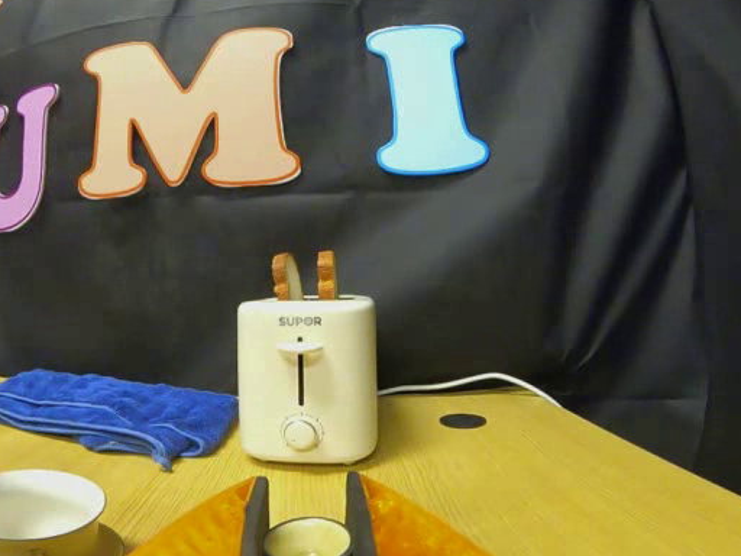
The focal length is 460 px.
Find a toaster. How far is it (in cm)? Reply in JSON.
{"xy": [308, 378], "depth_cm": 40.6}
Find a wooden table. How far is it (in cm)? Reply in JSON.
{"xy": [615, 530], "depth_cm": 22.2}
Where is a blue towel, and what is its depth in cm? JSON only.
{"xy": [109, 416], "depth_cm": 46.8}
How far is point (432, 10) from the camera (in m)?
0.689
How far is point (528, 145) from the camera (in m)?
0.644
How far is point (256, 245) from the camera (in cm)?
74.7
